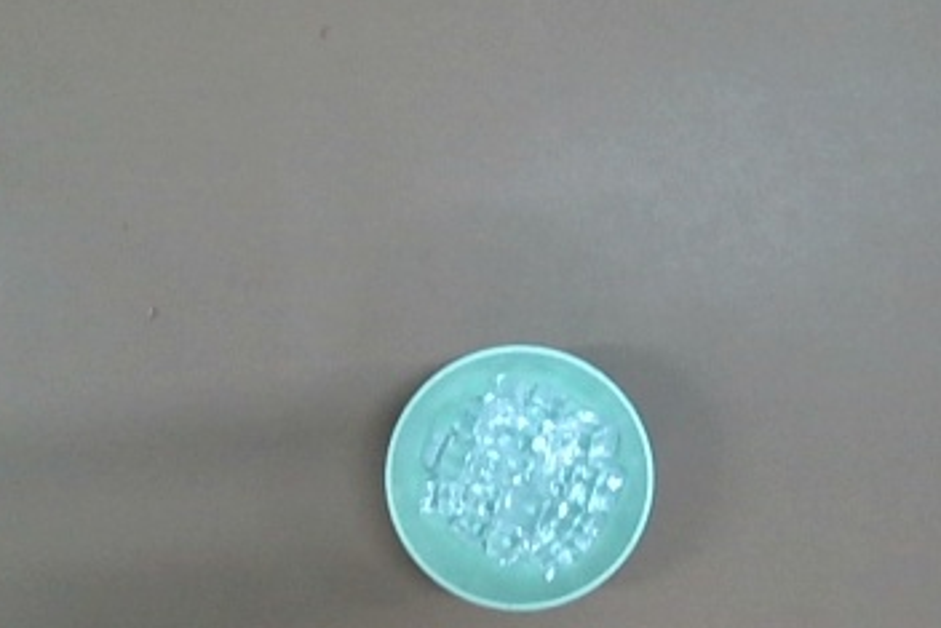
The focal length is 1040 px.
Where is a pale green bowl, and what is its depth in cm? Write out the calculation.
Position in the image: (445, 554)
Endpoints: (386, 478), (653, 478)
Size in the image = 653 - 386 = 267 px
True size ≈ 13.5 cm
Distance from the camera = focal length * true size / size in the image = 1040 * 13.5 / 267 = 52.6 cm
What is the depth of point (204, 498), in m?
0.57
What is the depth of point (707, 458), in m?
0.57
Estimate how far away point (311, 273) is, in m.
0.56
